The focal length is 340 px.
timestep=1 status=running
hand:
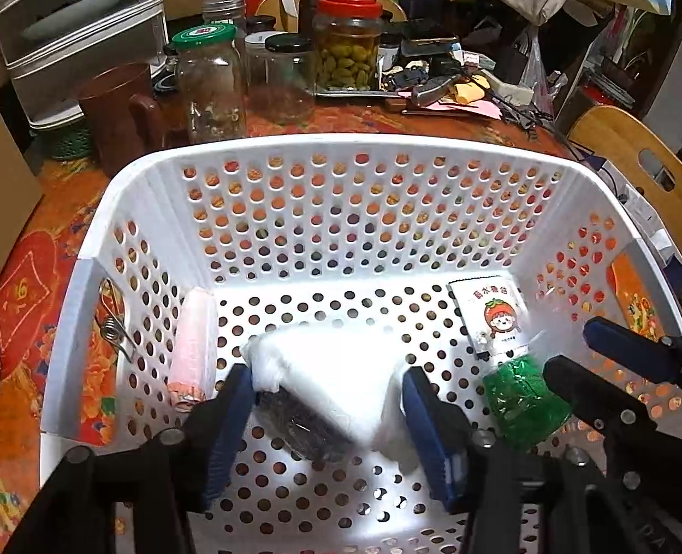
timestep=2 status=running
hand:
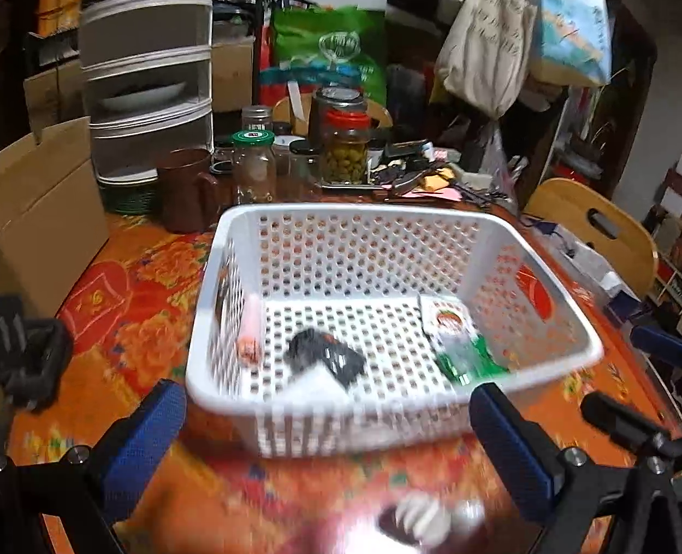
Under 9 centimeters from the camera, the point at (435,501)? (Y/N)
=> N.
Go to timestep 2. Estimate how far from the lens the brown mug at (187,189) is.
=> ~43.8 centimeters.
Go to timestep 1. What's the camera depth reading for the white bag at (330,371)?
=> ~12.8 centimeters.
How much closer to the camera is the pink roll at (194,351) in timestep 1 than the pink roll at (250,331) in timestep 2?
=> 12.2 centimeters.
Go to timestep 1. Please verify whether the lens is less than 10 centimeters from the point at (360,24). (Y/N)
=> N.
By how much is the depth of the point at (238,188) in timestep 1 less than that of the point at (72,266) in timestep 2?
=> 17.1 centimeters.
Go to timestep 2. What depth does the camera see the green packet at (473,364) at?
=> ~31.6 centimeters.
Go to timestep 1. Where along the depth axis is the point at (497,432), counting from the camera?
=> ~19.1 centimeters.
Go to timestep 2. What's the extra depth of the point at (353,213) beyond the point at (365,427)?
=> ~13.5 centimeters.
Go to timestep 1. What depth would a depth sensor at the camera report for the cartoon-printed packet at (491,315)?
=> ~23.9 centimeters.
